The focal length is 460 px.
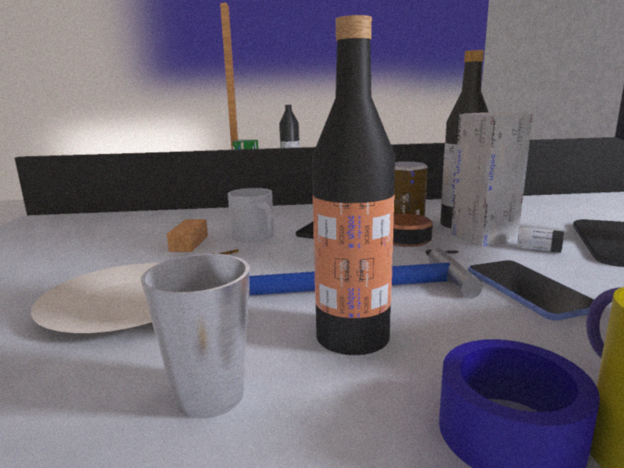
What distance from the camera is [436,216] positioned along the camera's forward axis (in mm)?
906

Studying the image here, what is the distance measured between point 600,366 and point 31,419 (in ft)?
1.390

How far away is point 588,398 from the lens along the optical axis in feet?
0.973

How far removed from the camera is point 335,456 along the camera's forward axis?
0.317 meters

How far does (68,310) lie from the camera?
0.532 meters

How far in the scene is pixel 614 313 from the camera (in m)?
0.286

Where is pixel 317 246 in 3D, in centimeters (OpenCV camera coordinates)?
(0.5, 1.1, 42.9)

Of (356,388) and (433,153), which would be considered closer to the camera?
(356,388)

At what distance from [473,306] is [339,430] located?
25.9cm

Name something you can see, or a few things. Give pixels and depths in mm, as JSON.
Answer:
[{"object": "phone", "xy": [533, 289], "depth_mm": 550}, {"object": "mug", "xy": [251, 214], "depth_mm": 765}, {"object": "battery", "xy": [540, 239], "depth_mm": 687}, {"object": "hammer", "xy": [399, 277], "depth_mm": 578}]

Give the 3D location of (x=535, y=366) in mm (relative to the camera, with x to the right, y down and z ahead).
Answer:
(171, 102, 350)

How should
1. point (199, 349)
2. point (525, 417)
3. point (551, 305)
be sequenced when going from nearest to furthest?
point (525, 417), point (199, 349), point (551, 305)

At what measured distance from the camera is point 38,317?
1.636ft

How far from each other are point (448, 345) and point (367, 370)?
0.094 m

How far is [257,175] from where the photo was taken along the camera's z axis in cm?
104.4

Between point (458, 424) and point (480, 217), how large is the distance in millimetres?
469

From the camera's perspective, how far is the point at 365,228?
1.315ft

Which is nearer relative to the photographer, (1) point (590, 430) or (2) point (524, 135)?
(1) point (590, 430)
